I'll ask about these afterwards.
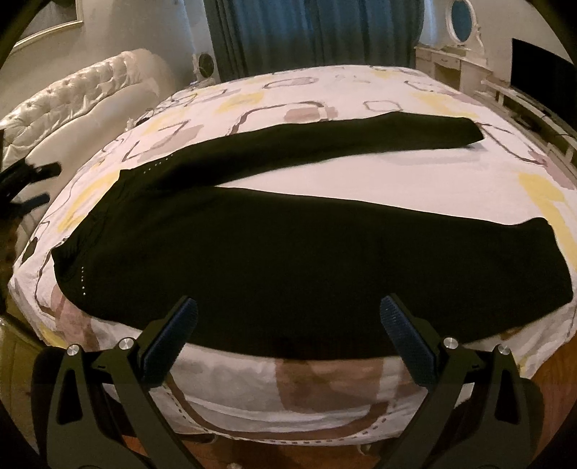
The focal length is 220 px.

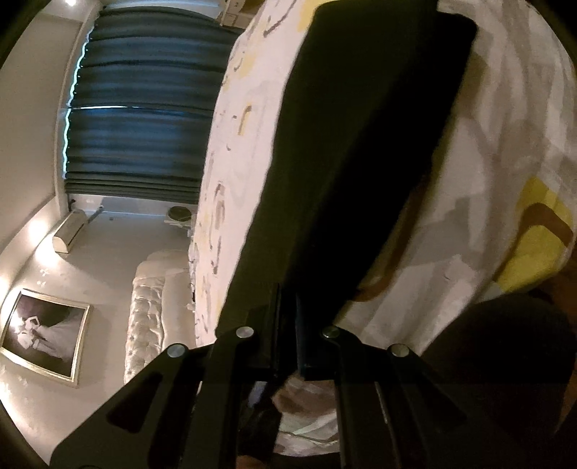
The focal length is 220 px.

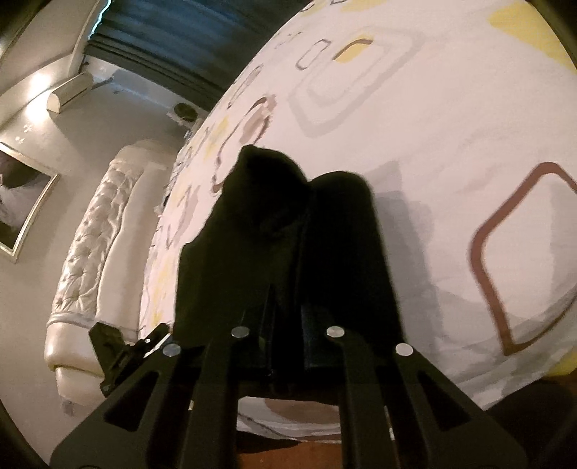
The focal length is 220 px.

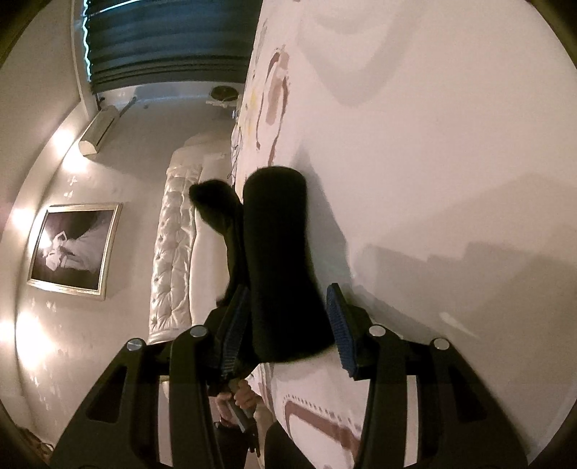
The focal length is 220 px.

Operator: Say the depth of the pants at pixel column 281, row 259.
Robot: 16.7 centimetres
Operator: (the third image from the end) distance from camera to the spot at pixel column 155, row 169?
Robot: 264.7 centimetres
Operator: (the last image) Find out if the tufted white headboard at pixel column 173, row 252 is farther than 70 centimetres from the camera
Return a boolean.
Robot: true
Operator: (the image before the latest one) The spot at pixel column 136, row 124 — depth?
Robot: 188.5 centimetres
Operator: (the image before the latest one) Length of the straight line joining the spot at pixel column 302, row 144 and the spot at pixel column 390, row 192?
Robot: 16.6 centimetres
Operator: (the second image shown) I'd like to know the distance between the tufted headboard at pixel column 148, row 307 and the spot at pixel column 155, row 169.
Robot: 207.7 centimetres
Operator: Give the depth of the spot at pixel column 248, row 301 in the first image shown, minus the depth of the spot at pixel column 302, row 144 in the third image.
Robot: -11.0 centimetres
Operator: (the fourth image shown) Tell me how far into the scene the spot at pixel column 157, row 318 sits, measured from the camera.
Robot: 108.0 centimetres
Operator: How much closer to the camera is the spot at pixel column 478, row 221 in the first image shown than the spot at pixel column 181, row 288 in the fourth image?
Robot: 96.4 centimetres
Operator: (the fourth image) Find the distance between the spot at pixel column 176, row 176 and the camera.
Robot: 156.1 centimetres
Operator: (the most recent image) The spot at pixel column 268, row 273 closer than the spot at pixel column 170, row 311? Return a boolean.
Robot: true
